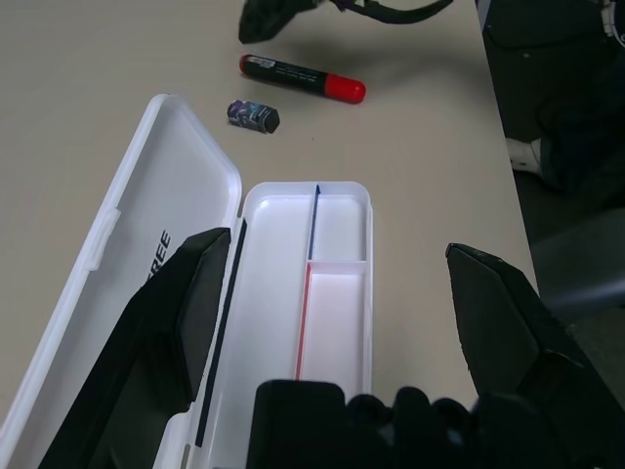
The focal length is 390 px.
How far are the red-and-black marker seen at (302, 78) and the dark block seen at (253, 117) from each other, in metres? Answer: About 0.06m
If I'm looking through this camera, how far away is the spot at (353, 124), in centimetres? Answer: About 31cm
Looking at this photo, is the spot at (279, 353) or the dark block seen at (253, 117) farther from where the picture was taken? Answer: The dark block seen at (253, 117)
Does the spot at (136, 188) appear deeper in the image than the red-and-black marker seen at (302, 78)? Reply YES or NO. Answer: NO
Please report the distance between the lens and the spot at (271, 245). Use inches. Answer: About 10in
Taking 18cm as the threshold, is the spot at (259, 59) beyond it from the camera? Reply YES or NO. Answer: YES
